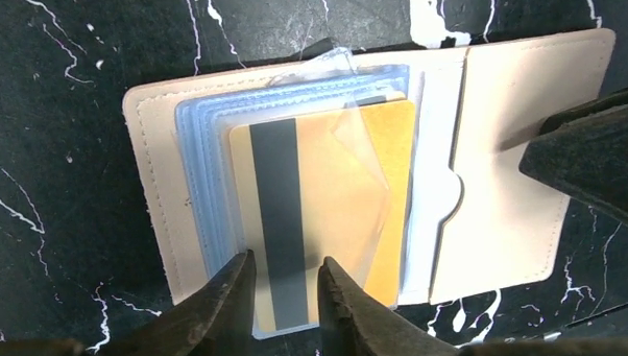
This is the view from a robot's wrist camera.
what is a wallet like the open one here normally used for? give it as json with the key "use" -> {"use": "carrying cards and money"}
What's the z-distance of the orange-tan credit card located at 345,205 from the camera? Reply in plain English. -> The estimated depth of the orange-tan credit card located at 345,205 from the camera is 6.0 inches.
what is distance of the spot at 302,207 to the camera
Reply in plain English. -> Relative to the camera, the spot at 302,207 sits at a depth of 5.8 inches.
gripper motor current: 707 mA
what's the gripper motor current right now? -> 707 mA
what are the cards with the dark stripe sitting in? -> clear plastic sleeves in an open wallet
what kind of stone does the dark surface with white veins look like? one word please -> marble
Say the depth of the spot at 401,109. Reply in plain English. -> The spot at 401,109 has a depth from the camera of 5.6 inches.
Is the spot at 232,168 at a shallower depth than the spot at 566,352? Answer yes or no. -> no
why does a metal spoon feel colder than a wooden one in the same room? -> metal conducts heat away from your hand faster than wood does.
